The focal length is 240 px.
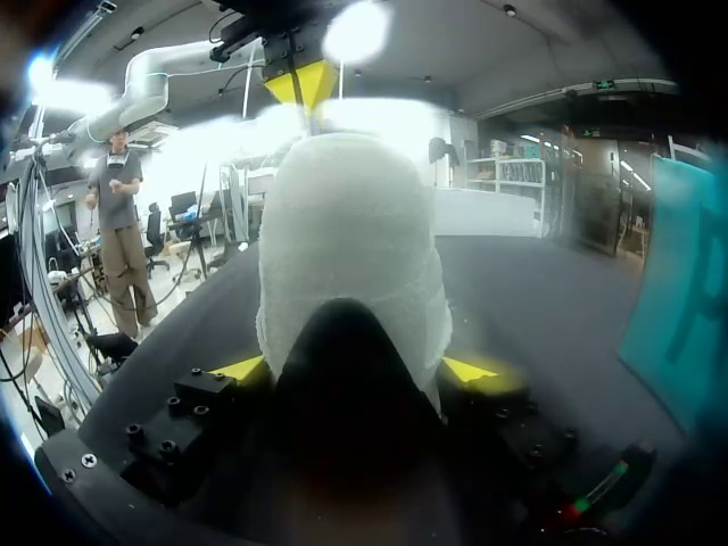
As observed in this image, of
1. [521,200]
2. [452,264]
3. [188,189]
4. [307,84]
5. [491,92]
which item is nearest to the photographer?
[307,84]

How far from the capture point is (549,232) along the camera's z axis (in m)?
2.562

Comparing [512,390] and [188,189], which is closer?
[512,390]

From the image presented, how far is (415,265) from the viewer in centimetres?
7.8

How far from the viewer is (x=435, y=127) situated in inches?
158.72

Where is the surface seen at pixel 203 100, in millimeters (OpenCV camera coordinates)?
(-3021, -3464, 3041)

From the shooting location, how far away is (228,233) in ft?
6.926

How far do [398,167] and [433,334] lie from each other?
6.2 cm

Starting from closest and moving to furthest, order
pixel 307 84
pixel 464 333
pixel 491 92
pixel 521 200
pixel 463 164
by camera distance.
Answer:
pixel 307 84
pixel 464 333
pixel 521 200
pixel 491 92
pixel 463 164

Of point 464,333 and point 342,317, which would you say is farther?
point 464,333

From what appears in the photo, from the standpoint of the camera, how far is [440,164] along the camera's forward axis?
4317 millimetres

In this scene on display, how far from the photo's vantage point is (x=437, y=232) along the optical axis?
473 millimetres

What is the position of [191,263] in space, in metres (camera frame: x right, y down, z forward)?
(-2.326, -0.182, 2.823)

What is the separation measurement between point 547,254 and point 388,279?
0.439m

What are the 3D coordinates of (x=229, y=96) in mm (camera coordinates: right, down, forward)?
(-2481, -3520, 3208)

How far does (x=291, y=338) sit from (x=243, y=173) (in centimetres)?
230.2

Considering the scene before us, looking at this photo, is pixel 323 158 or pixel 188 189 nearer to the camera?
pixel 323 158

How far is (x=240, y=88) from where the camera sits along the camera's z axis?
318.4 cm

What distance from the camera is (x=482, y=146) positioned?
4.166 metres

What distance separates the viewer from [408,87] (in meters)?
3.613

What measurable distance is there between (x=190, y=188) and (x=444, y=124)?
5328 millimetres

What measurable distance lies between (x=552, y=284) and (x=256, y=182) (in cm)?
462.5

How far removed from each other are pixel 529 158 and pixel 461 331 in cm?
386.6
